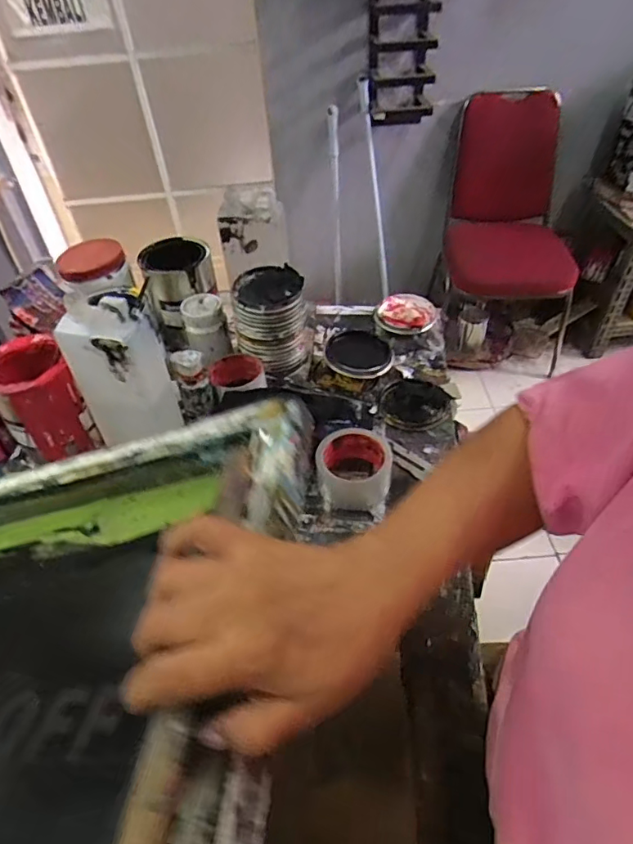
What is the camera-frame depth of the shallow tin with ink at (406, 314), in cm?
92.2
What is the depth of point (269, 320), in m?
0.735
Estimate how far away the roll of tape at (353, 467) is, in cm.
65.9
